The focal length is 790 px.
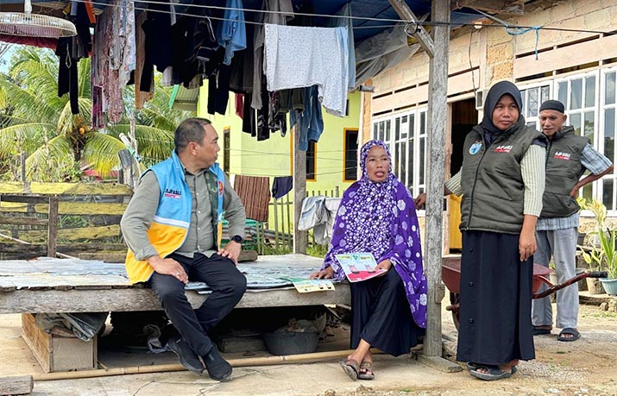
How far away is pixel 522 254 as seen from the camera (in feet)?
16.4

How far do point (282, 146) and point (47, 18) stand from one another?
603 inches

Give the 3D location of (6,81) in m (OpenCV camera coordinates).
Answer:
(-7.79, -3.01, 20.30)

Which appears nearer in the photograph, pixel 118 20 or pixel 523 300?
pixel 523 300

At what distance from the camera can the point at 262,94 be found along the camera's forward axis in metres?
7.89

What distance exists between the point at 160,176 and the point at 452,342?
9.07 feet

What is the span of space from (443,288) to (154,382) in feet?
7.16

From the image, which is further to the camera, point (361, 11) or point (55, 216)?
point (55, 216)

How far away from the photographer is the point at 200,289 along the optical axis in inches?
207

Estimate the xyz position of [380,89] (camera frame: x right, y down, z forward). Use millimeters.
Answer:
(1339, -2033, 14703)

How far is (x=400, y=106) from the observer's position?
13859 mm

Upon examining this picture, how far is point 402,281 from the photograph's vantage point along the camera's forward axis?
5488 mm

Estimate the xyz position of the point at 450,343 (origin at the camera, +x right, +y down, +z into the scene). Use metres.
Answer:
(1.11, 1.14, 6.15)

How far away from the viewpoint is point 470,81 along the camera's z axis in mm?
11992

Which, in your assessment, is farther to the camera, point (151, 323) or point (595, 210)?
point (595, 210)

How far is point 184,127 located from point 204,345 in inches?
57.1

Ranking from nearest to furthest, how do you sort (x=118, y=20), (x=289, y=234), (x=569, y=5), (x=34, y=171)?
(x=118, y=20)
(x=569, y=5)
(x=289, y=234)
(x=34, y=171)

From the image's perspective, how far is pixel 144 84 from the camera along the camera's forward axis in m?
7.21

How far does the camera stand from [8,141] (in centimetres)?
2003

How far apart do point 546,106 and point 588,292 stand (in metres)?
3.44

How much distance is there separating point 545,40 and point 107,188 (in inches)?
252

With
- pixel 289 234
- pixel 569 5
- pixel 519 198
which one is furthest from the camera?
pixel 289 234

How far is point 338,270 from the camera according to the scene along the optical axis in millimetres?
5816
